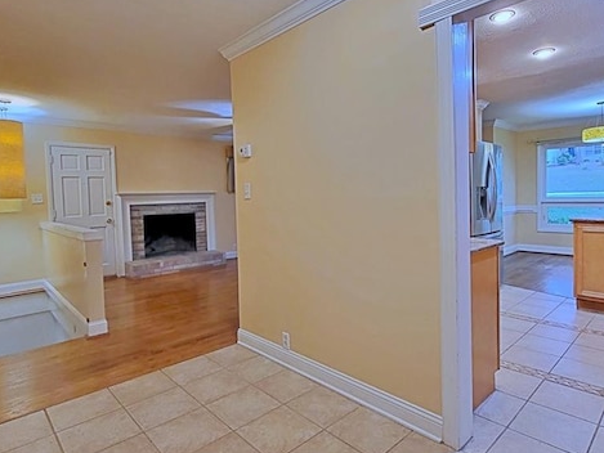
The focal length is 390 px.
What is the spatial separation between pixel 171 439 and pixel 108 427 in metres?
0.38

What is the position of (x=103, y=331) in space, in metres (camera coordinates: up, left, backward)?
(-0.91, 1.73, -3.53)

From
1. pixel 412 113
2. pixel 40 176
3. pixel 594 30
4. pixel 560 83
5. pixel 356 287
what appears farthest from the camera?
pixel 40 176

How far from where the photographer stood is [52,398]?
2437 millimetres

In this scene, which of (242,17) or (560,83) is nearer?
(242,17)

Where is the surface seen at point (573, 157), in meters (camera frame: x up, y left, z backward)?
(1.21, -4.74, -6.43)

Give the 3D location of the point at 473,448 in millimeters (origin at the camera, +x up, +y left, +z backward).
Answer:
(-1008, -785, -1779)

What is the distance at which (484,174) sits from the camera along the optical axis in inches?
173

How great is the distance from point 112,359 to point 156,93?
269 cm

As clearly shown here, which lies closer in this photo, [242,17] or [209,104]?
[242,17]

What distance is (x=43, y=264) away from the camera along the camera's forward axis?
553cm

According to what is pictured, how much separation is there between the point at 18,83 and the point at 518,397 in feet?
15.8

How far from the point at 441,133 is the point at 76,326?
12.6ft

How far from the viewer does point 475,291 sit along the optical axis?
6.70ft

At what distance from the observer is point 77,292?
3.84 metres

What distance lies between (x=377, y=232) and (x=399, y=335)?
53cm

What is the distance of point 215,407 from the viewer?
224cm

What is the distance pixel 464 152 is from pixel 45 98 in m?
4.53

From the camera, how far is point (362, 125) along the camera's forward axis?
2.02 m

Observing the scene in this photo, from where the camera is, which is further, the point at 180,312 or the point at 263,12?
the point at 180,312

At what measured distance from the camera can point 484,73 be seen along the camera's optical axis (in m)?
3.61

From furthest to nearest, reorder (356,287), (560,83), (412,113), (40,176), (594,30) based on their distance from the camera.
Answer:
(40,176), (560,83), (594,30), (356,287), (412,113)

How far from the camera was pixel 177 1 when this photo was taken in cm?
219
